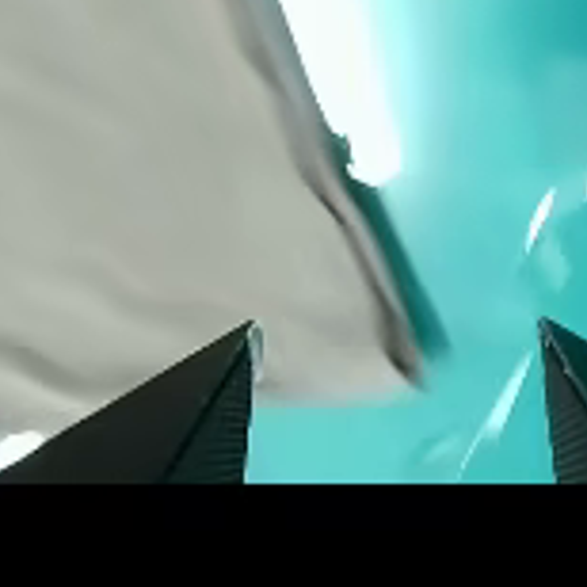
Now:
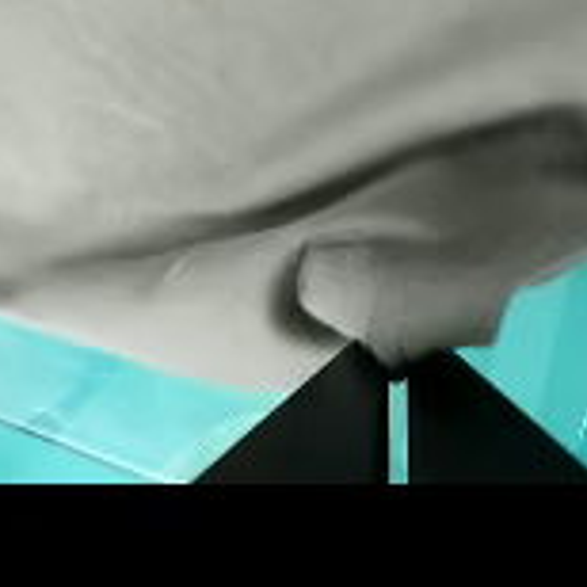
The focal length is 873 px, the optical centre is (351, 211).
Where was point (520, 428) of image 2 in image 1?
on the gripper
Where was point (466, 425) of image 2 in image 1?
on the gripper
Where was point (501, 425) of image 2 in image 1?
on the gripper
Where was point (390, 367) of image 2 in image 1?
on the gripper
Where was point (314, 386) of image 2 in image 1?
on the gripper
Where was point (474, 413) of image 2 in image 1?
on the gripper
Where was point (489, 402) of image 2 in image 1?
on the gripper
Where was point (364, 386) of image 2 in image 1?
on the gripper
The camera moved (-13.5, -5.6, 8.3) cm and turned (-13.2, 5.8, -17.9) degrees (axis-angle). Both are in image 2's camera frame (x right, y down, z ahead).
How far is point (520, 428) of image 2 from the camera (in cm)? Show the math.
In image 1: it moves with the camera, so can't triangulate
Depth by eye: about 11.8 cm
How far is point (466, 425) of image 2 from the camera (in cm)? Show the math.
In image 1: it moves with the camera, so can't triangulate
Depth by eye: about 11.9 cm
